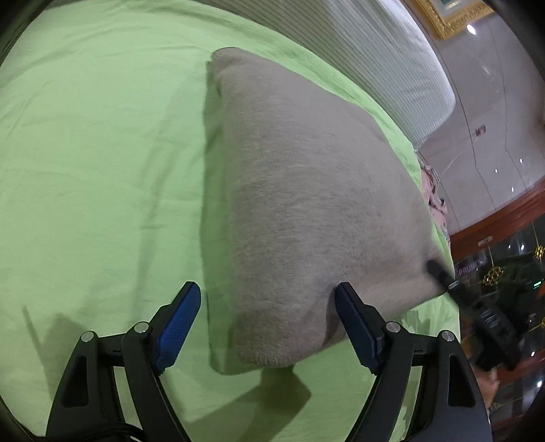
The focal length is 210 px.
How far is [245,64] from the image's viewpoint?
0.529 feet

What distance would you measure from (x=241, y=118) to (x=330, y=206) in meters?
0.09

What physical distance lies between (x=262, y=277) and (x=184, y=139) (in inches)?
5.44

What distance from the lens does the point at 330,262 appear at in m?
0.11

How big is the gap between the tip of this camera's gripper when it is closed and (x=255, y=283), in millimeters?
33

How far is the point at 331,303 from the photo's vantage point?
104 mm

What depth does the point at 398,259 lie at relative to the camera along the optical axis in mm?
146

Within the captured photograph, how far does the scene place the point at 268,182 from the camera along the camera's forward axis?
0.373ft

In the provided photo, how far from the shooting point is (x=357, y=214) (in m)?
0.13

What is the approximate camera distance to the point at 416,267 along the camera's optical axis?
0.16 meters

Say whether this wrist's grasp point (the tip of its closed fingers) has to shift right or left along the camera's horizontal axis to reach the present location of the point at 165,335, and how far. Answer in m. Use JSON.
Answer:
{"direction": "left", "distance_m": 0.037}

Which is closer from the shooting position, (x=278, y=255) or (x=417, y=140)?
(x=278, y=255)

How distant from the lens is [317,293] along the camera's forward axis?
0.329 feet

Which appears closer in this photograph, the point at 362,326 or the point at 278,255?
the point at 362,326

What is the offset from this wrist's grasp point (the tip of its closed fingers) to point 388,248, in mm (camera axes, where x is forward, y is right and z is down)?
(8, 91, -18)

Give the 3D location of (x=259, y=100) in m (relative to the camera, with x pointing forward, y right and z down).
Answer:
(0.135, -0.007, -0.093)

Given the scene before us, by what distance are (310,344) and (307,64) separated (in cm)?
42.3

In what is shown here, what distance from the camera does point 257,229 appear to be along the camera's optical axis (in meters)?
0.11

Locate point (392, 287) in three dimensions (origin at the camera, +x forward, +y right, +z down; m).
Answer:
(0.139, 0.097, 0.048)

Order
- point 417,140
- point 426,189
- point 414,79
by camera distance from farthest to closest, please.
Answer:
point 426,189 > point 417,140 > point 414,79

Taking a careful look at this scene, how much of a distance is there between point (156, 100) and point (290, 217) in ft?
0.54

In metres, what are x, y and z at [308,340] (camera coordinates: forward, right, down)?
(0.097, 0.021, 0.060)

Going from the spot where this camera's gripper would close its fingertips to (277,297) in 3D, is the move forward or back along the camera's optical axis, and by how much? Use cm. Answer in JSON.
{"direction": "back", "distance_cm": 3.6}

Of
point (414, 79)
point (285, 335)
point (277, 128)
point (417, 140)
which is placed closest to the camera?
point (285, 335)

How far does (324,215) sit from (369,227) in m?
0.04

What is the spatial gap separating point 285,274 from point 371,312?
45 mm

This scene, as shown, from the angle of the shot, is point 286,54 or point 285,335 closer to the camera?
point 285,335
